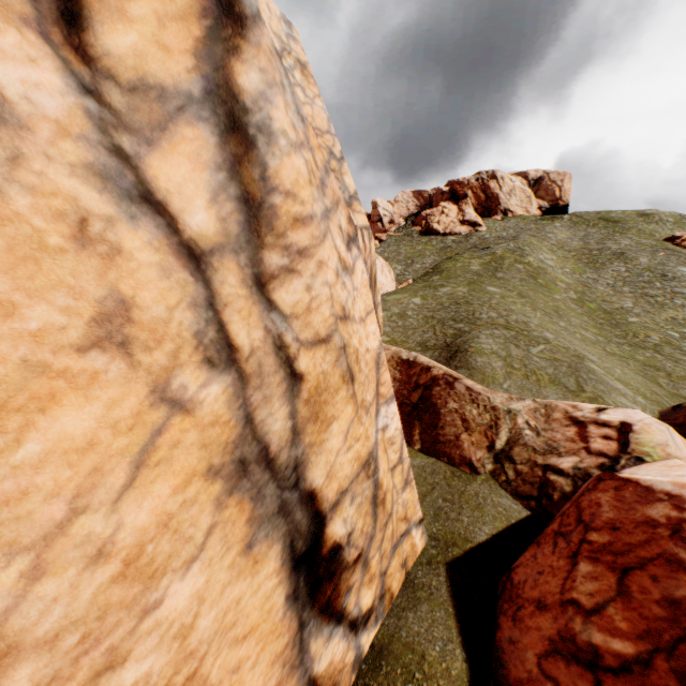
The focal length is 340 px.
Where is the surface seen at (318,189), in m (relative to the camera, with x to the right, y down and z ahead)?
(-0.36, -2.28, 5.07)

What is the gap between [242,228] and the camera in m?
3.96

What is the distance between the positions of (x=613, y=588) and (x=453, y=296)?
2226 cm

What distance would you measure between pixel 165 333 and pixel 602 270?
49765 mm

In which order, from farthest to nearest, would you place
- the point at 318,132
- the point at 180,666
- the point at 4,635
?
the point at 318,132
the point at 180,666
the point at 4,635

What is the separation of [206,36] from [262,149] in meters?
1.07

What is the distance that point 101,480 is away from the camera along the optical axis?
8.76 ft

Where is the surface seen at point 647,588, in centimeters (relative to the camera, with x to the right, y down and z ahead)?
(501, 404, 563)

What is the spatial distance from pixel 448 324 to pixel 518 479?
12.5m

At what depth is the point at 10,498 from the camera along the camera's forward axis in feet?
7.29

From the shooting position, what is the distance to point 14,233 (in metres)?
2.22

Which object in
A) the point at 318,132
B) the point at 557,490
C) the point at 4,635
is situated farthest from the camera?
the point at 557,490

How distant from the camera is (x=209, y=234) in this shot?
362cm

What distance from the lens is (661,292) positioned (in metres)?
33.5

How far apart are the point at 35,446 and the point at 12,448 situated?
4.7 inches

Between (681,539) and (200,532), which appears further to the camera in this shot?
(681,539)

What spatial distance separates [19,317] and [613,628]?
28.5 ft

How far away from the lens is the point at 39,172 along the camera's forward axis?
2.38 m

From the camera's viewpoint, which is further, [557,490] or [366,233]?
[557,490]

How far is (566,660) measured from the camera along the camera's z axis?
223 inches

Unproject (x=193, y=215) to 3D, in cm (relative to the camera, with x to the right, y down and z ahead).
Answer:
(-151, -129, 347)

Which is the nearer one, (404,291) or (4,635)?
(4,635)

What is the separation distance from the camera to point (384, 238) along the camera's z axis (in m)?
71.4
